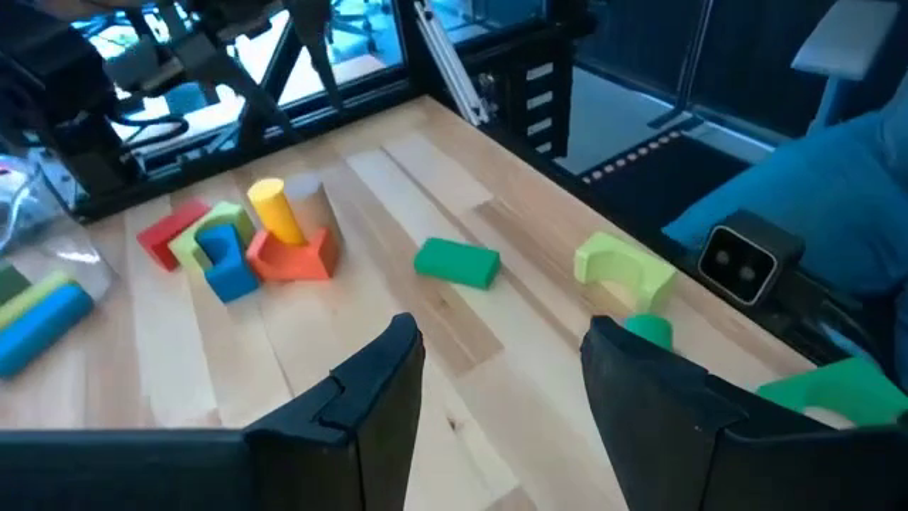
Q: Scanning the camera image from right to left, does the blue block near 33,332 show up later than the gripper?
A: yes
Q: Would pushing the blue block near 33,332 away from the yellow cylinder near 266,192 send it rightward in this image?
A: no
Q: If the photo is revealed on screen with an upward wipe, which of the yellow cylinder near 266,192 or the blue block near 33,332 shows up first?
A: the blue block
Q: Filling the blank in 'the green block near 461,263 is to the ___ of the yellow cylinder near 266,192', which word makes it false, left or right?
A: left
